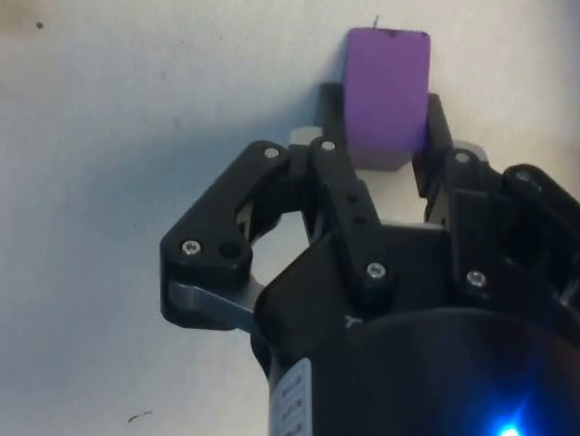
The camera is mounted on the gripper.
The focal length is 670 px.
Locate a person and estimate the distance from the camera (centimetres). can't see any person
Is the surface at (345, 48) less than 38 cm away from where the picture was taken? yes
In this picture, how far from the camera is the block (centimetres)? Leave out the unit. 23.3
